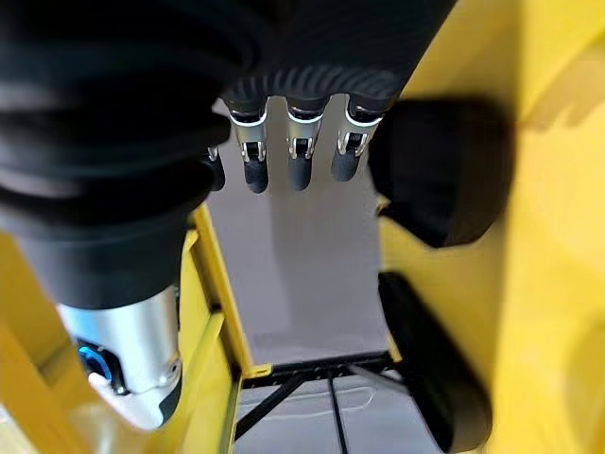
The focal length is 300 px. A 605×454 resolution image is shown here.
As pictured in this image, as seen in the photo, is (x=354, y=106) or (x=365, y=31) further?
(x=354, y=106)

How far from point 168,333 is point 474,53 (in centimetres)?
23.4

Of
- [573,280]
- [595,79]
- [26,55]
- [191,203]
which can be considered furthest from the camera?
[573,280]

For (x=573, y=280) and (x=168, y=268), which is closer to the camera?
(x=168, y=268)

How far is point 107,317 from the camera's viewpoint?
0.218 feet

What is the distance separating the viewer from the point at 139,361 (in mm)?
76

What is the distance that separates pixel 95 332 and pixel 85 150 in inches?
1.75

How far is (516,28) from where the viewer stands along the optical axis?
15.3cm

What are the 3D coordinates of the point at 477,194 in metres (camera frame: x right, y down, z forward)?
(0.115, -0.028, 0.180)

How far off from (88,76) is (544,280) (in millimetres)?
229

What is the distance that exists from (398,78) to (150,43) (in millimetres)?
65

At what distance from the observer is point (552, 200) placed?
157 millimetres

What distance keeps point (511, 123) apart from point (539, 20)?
5.1 cm

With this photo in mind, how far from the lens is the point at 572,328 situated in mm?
163

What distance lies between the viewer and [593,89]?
12.2 centimetres

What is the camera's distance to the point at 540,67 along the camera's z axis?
0.476ft

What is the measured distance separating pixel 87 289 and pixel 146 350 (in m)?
0.023

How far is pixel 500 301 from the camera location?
0.222 m

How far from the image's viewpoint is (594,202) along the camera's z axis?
13.4cm

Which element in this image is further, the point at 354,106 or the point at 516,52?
the point at 516,52

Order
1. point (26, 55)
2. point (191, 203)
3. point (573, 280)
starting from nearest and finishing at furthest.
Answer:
point (26, 55)
point (191, 203)
point (573, 280)

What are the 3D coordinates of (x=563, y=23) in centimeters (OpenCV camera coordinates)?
(12.2, -9.6, 12.7)

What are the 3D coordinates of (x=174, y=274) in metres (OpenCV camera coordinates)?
(-0.027, 0.008, 0.070)
